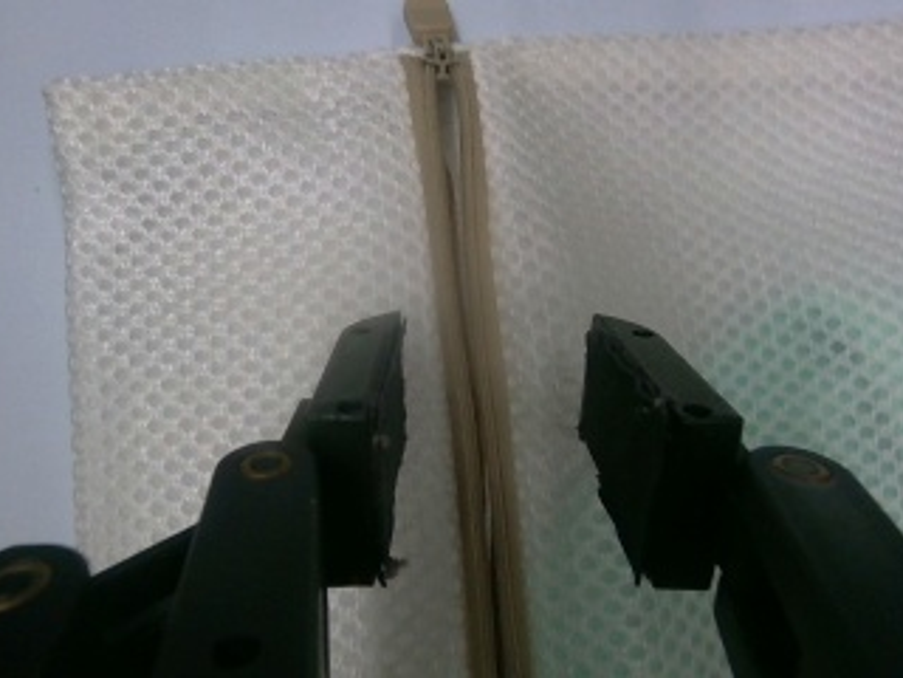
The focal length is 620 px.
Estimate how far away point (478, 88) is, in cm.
13.7
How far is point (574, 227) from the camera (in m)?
0.135
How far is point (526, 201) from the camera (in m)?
0.134
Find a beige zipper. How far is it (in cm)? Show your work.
Position in the image: (441, 77)
Edges: (441, 341), (497, 335)
Size in pixels = √((497 - 441)² + (341 - 335)²) = 56 px
Physical size ≈ 1.2 cm
Depth = focal length · physical size / size in pixels = 620 · 1.2 / 56 = 13.3 cm
